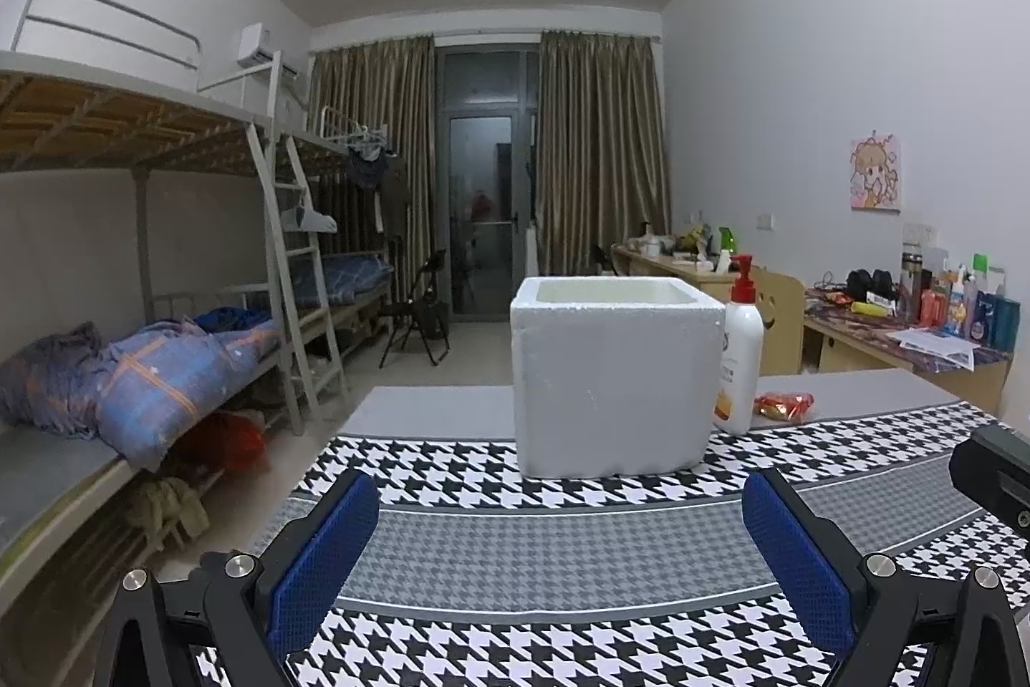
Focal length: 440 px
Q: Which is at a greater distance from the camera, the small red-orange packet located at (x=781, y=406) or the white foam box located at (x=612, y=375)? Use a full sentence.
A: Of the small red-orange packet located at (x=781, y=406) and the white foam box located at (x=612, y=375), the camera is farther from the small red-orange packet.
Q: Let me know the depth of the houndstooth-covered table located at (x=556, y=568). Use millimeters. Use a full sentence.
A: From the viewpoint of this photo, the houndstooth-covered table located at (x=556, y=568) is 280 mm away.
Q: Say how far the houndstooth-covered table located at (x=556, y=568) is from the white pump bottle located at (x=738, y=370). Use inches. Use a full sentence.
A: A straight line from the houndstooth-covered table located at (x=556, y=568) to the white pump bottle located at (x=738, y=370) would be 11.3 in long.
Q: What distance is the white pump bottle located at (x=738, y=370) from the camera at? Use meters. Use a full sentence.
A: The white pump bottle located at (x=738, y=370) is at a depth of 0.447 m.
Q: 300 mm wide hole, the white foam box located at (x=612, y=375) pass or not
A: yes
